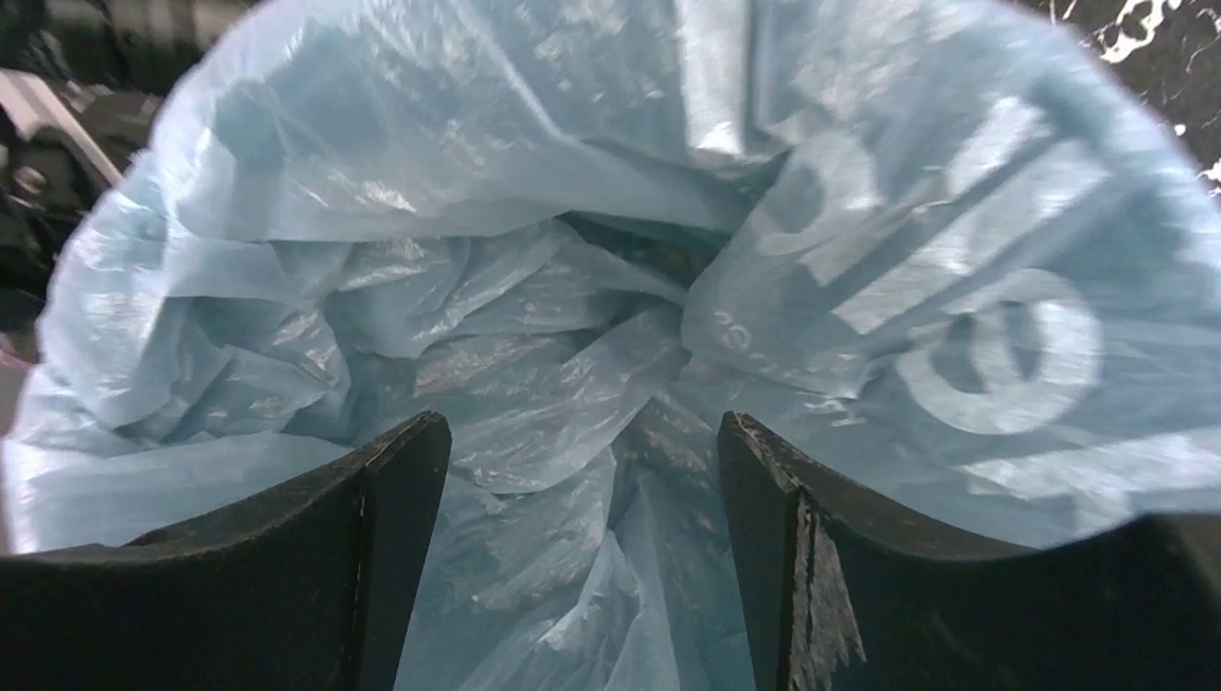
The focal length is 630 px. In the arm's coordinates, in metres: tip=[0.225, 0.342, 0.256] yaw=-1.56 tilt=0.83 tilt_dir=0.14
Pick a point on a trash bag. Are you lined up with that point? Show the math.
Trash bag: pixel (549, 272)
Going straight down, the gripper lands at: (621, 384)
Offset right in the picture ≈ -0.025 m
Offset up in the picture ≈ 0.043 m
Picture right, in the arm's axes = (cos(yaw), sin(yaw)) = (cos(-1.56), sin(-1.56)) = (0.011, -1.000)
Picture up, in the arm's axes = (-sin(yaw), cos(yaw)) = (1.000, 0.011)
Move = offset right * picture right + offset up * picture up = -0.025 * (0.011, -1.000) + 0.043 * (1.000, 0.011) = (0.043, 0.025) m
Target = tip + move = (0.225, 0.342) + (0.043, 0.025) = (0.268, 0.367) m
Length of the move = sqrt(0.043^2 + 0.025^2) = 0.050 m
Lined up (within 0.02 m)? 0.050 >= 0.02, so no
